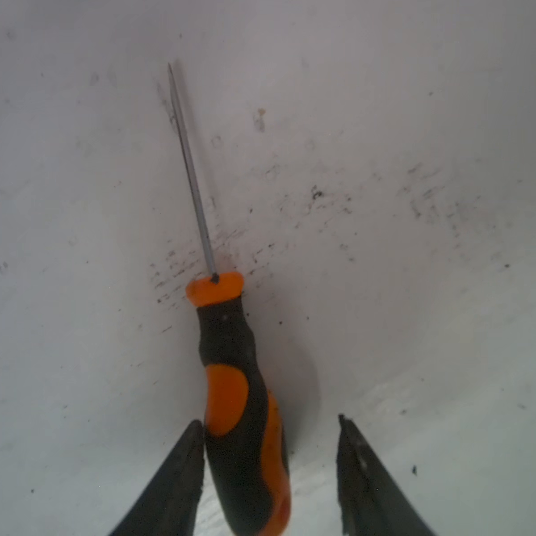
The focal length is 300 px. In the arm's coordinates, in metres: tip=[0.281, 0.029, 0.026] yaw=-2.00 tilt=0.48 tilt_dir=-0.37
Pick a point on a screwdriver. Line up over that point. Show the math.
Screwdriver: pixel (239, 371)
Where the gripper would land: (269, 435)
Gap right in the image ≈ -0.010 m
Gap up in the image ≈ 0.019 m
Image right, in the arm's axes = (cos(yaw), sin(yaw)) = (cos(-2.00), sin(-2.00)) = (-0.416, -0.909)
Image up, in the arm's axes = (-sin(yaw), cos(yaw)) = (0.909, -0.416)
Move = gap right × image right + gap up × image up = -0.010 × (-0.416, -0.909) + 0.019 × (0.909, -0.416) = (0.021, 0.001) m
Target = tip + move = (0.281, 0.029) + (0.021, 0.001) = (0.302, 0.030) m
Length of the move = √(0.021² + 0.001²) = 0.021 m
Lined up before moving (within 0.02 m)? 0.021 ≥ 0.02, so no
